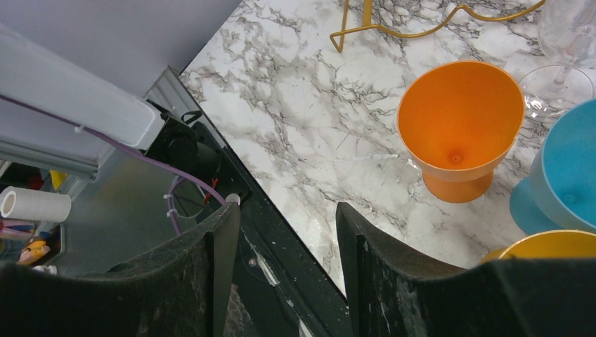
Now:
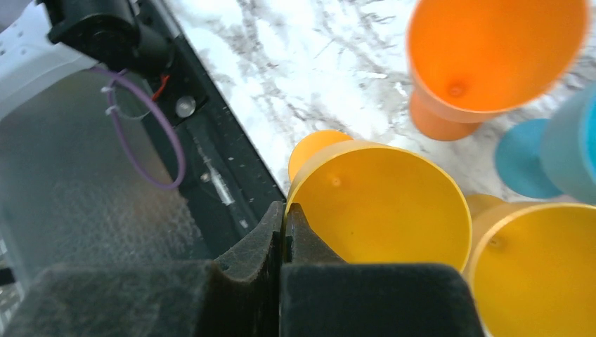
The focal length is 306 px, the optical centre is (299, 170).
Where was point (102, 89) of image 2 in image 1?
[164, 196]
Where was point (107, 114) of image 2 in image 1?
[168, 216]
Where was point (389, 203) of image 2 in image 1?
hidden
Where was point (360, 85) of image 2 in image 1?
[378, 165]
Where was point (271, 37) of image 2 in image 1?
[298, 138]
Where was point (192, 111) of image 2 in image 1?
[238, 205]
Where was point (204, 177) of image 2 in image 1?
[251, 262]
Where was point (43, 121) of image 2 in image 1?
[114, 228]
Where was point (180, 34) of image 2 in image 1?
[226, 145]
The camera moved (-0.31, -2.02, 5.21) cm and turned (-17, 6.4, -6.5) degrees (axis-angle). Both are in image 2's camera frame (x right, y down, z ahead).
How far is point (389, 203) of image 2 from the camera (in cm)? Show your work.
Same point in image 1: hidden, so can't triangulate
Estimated depth ~ 17.5 cm
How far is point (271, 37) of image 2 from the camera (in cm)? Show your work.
Same point in image 1: (298, 138)
Lens distortion: small
Without the rotation = (298, 138) rotated by (17, -6.4, 6.5) degrees = (271, 38)
Shift in y = 38 - 37 = 1 px, too small to triangulate
Estimated depth ~ 38.0 cm
